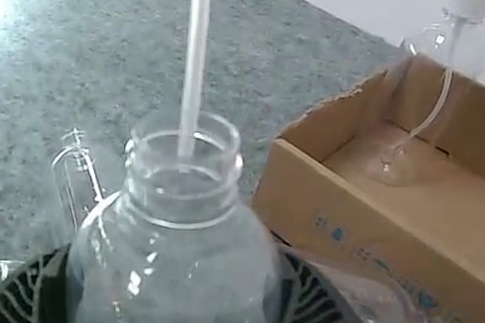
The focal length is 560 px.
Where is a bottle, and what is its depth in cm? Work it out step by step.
Position in the image: (172, 272)
Edge pixels: (68, 281), (280, 281)
Size in the image = 280 − 68 = 212 px
Actual size ≈ 4.3 cm
Depth = focal length × actual size ÷ size in the image = 560 × 4.3 ÷ 212 = 11.4 cm
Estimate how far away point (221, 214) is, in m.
0.109
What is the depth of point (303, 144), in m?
0.314
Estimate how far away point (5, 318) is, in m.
0.101
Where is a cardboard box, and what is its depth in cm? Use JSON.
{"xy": [463, 234], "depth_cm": 32.2}
